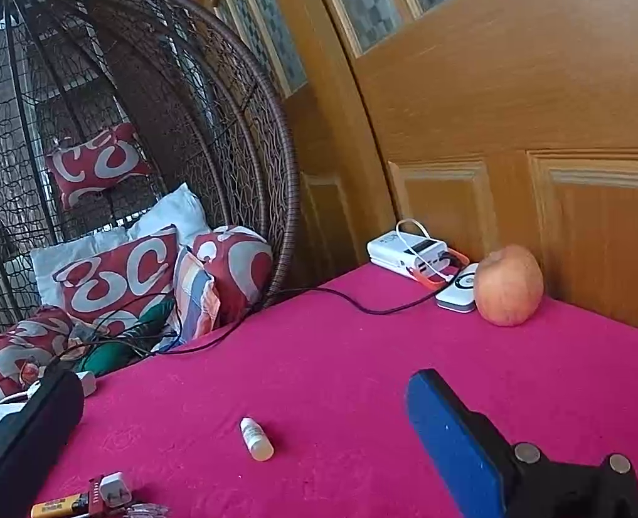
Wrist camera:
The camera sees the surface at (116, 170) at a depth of 1015 mm.
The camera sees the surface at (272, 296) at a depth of 668 mm.
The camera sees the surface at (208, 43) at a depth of 749 mm.
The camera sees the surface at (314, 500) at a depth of 264 mm.
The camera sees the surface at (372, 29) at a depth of 557 mm.
